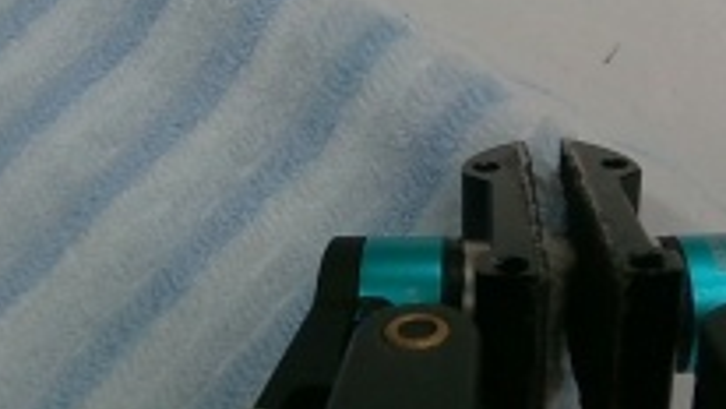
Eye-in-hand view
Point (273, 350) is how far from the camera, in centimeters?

9.7 cm

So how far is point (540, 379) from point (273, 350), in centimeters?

3.5 cm

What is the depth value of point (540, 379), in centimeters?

7.6 cm

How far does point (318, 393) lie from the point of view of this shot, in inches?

2.8 in

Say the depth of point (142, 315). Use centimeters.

10.2 cm

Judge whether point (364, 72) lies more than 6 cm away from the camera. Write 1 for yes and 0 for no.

1

